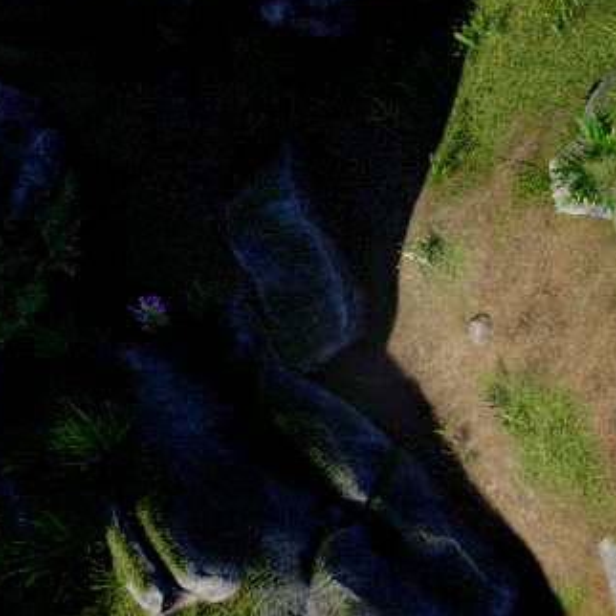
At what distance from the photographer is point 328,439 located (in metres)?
6.96

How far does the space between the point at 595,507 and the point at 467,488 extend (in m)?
1.52

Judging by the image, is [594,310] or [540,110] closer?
[594,310]

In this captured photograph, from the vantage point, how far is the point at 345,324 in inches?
309

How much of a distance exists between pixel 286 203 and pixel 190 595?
4.95m

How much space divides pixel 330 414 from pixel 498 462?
1945 mm

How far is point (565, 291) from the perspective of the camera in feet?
19.6

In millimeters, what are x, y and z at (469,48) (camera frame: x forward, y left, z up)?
(8096, -2079, 3366)

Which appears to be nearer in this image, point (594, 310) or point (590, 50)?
point (594, 310)

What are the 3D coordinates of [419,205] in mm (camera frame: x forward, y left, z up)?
(7983, -1421, 1316)

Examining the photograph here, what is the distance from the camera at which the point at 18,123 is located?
29.0 ft

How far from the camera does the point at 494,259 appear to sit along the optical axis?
22.4ft

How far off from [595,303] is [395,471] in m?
2.80

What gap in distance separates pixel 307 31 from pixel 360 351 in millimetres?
5063

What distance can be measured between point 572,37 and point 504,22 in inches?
46.3

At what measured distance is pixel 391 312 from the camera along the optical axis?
27.4 feet

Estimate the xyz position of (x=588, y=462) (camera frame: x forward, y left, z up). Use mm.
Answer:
(5781, -2572, -1426)

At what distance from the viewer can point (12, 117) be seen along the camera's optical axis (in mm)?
8807

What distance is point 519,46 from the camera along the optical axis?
7.40 m

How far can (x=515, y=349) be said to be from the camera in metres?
6.57
